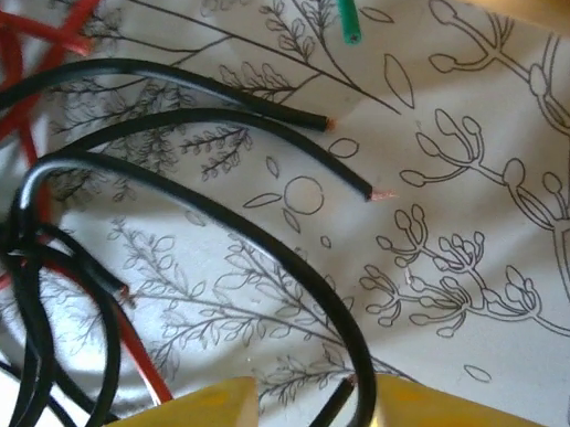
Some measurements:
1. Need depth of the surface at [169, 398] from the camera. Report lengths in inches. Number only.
4.7
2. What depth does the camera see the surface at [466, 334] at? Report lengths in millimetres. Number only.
96
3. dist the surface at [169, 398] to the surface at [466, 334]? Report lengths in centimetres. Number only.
8.2
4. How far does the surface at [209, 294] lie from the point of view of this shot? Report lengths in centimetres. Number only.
11.1
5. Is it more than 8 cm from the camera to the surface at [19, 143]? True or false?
true
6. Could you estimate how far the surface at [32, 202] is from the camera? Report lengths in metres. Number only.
0.108
